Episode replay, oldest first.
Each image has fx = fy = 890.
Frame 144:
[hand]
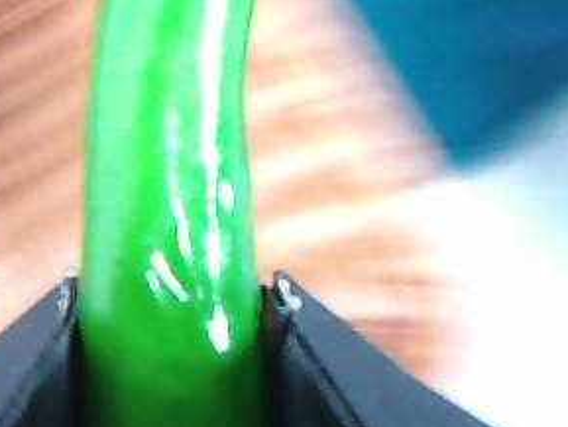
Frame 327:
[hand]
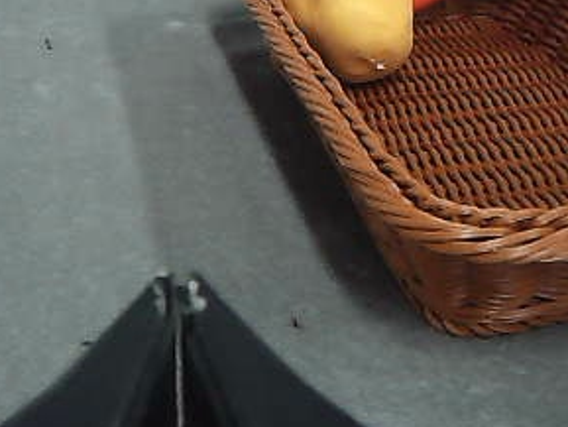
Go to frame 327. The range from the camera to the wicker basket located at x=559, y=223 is 26.4 cm.
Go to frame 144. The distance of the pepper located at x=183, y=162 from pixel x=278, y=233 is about 16.1 cm.
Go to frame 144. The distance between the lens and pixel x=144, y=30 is 10.9 cm.
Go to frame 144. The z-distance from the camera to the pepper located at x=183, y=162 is 10.9 cm.
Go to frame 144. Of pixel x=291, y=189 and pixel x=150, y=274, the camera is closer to pixel x=150, y=274.
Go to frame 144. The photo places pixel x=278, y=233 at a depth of 26.9 cm.
